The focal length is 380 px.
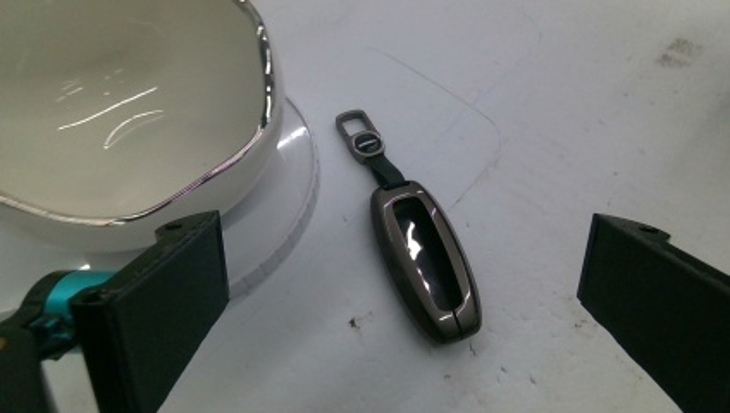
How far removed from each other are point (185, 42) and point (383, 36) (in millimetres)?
163

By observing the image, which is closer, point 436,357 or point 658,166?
point 436,357

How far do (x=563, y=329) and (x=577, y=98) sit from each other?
178 mm

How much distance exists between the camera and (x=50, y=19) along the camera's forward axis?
0.167 m

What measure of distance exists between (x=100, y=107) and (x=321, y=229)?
0.136m

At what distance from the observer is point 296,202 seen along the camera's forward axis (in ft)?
0.666

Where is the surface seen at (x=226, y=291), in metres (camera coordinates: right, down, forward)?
(-0.037, 0.022, 0.098)

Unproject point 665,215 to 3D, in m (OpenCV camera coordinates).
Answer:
(0.184, 0.006, 0.228)

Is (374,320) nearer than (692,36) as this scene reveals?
Yes

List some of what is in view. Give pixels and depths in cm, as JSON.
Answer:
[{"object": "key fob", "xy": [422, 262], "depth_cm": 18.5}, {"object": "white egg-shaped bowl", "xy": [121, 104], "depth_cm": 20.9}]

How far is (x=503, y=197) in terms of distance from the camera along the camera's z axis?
0.228 meters

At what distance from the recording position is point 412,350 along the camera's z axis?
0.180m

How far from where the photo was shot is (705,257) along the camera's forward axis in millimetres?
215

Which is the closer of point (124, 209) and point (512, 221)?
point (124, 209)

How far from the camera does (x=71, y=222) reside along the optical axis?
0.125m

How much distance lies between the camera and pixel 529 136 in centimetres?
25.5

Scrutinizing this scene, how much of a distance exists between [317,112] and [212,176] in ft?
0.426

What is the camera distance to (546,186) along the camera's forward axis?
0.769 ft
